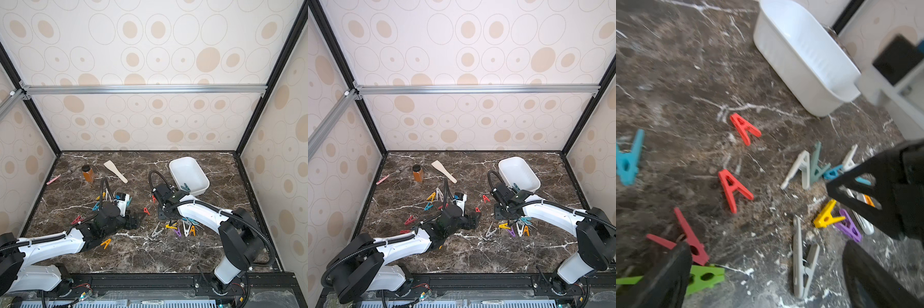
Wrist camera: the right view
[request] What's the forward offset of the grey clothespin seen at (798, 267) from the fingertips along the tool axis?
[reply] Approximately 5.7cm
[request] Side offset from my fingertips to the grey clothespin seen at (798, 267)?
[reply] 3.8cm to the right
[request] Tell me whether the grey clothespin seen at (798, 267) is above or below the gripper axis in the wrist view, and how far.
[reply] 10.8cm down
